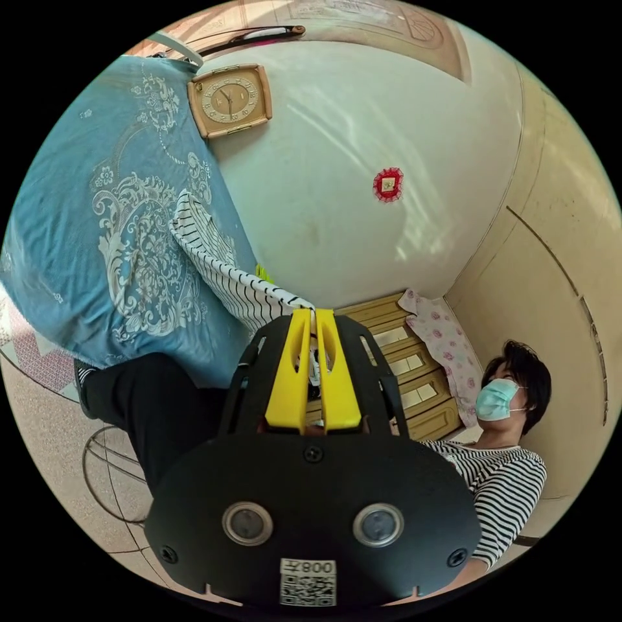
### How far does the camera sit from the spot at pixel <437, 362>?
Roughly 112.3in.

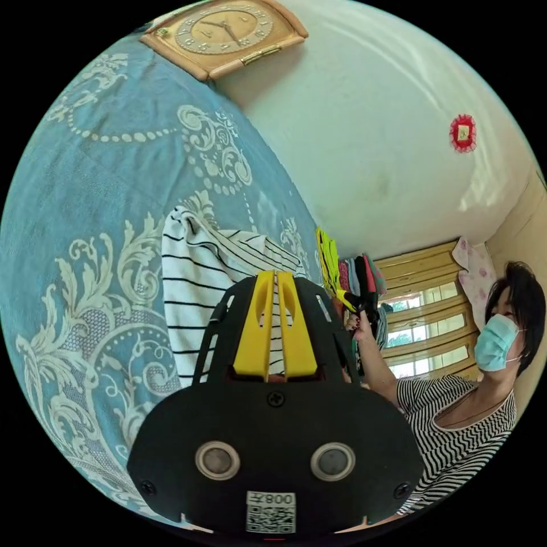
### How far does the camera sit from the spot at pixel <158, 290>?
Roughly 8.5in.

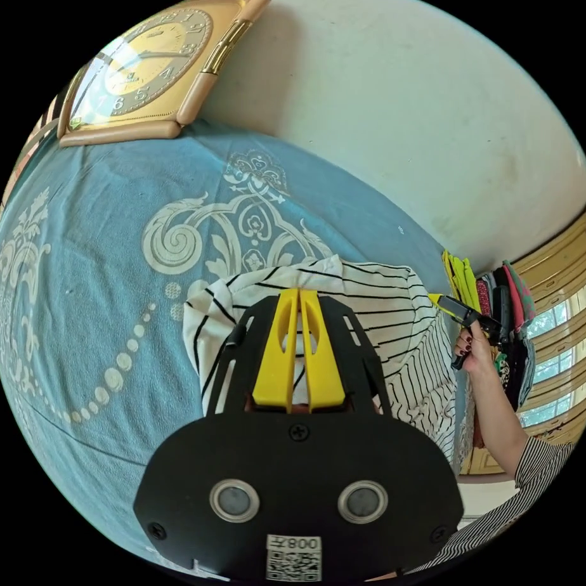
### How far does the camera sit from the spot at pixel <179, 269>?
Roughly 9.4in.

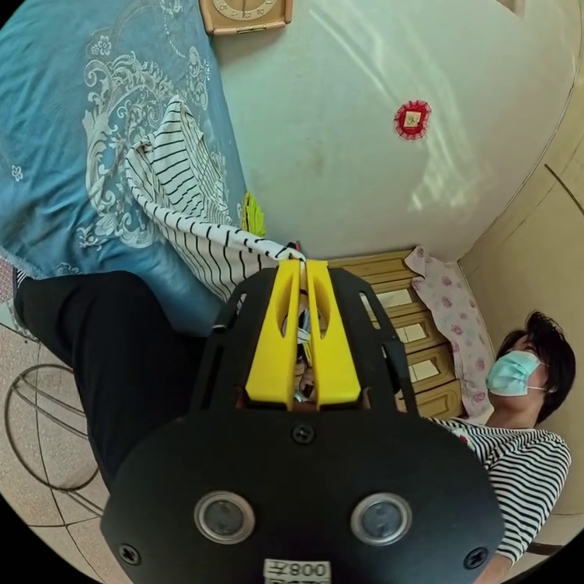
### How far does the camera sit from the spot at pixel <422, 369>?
Roughly 109.9in.

